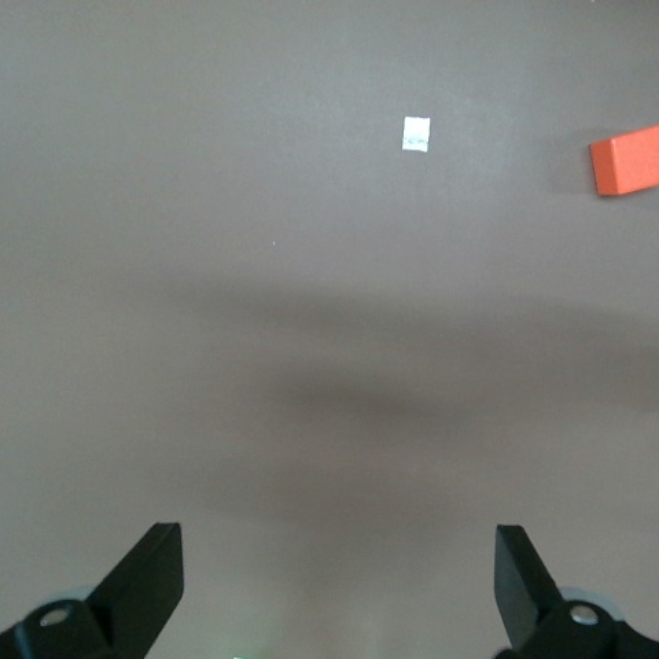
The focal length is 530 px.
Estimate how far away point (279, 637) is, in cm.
64.6
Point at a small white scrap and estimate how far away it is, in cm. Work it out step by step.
Pixel: (416, 126)
Opposite edges: (415, 149), (417, 116)
Size in the image = √((417 - 415)² + (149 - 116)²) = 33 px
Actual size ≈ 3.0 cm
Depth = focal length × actual size / size in the image = 530 × 3.0 / 33 = 48.2 cm
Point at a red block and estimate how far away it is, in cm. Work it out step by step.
Pixel: (633, 161)
Opposite edges: (625, 133), (640, 189)
Size in the image = √((640 - 625)² + (189 - 133)²) = 58 px
Actual size ≈ 4.9 cm
Depth = focal length × actual size / size in the image = 530 × 4.9 / 58 = 44.8 cm
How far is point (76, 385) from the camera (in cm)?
56.6
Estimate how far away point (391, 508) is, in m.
0.60
